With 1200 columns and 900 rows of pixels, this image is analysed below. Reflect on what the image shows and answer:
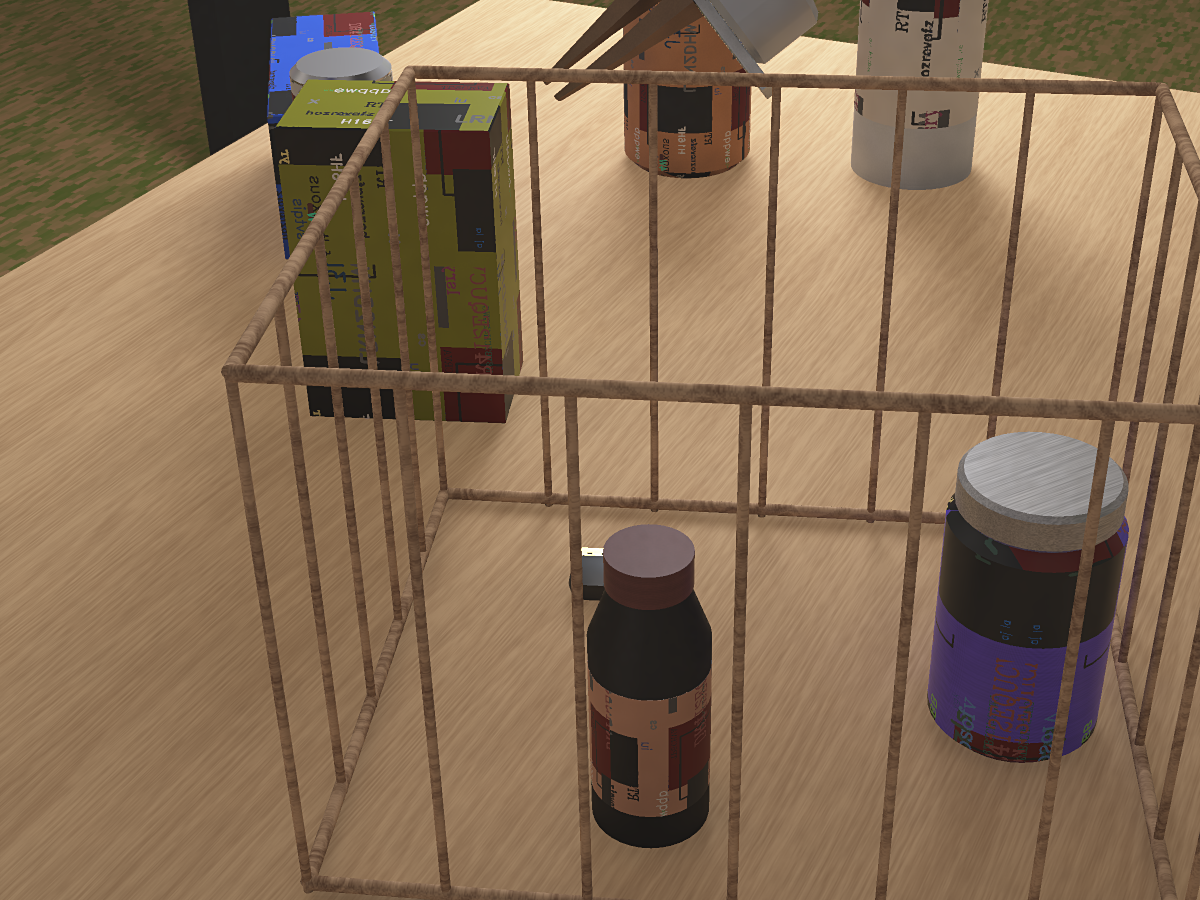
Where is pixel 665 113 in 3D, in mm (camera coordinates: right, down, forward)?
(40, -207, 1083)

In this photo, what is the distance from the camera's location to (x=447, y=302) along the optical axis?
2.715ft

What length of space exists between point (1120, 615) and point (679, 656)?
0.783ft

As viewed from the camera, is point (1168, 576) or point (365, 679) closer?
point (1168, 576)

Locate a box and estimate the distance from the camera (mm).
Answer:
[455,232], 808 mm

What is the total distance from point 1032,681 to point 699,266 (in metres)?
0.44

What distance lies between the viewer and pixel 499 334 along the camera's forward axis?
834mm

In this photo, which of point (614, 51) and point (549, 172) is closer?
point (614, 51)

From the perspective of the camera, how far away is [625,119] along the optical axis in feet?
3.66

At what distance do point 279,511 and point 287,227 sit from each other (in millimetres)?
132

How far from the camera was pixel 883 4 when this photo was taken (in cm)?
103.7

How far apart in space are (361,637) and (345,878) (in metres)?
0.10

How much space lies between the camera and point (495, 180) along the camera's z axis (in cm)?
80.1

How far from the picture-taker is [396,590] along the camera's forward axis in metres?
0.71

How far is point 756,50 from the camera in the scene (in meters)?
0.81

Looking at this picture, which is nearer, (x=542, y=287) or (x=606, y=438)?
(x=542, y=287)

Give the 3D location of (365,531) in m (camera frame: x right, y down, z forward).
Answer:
(-0.105, 0.036, 0.785)

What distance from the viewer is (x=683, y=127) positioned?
1.08 m
